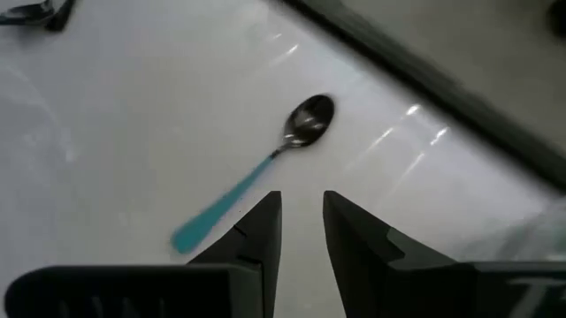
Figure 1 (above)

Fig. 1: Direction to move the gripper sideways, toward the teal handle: left.
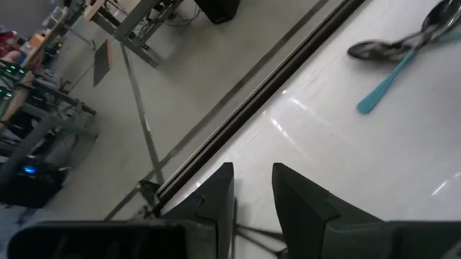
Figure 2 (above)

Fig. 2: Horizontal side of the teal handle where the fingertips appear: left
